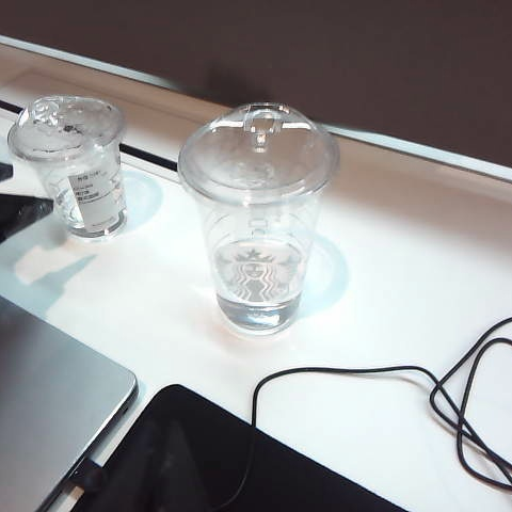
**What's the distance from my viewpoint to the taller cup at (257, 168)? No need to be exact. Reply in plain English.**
About 28 centimeters from the camera.

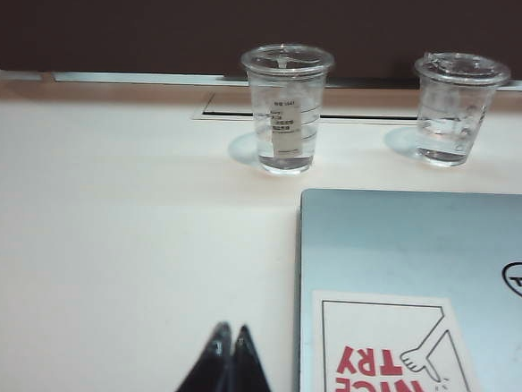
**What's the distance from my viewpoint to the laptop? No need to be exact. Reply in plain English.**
About 31 centimeters from the camera.

